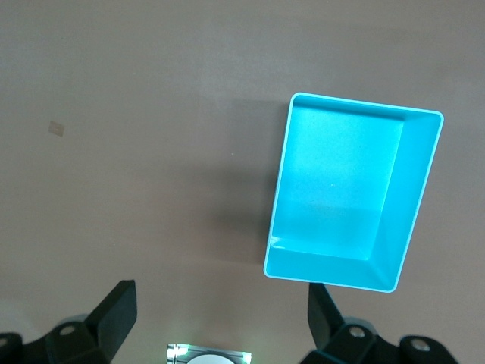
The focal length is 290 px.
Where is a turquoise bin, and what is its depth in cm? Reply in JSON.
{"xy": [358, 157], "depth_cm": 57.0}
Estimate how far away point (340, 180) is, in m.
0.582
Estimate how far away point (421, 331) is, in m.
0.658
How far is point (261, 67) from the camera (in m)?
0.538
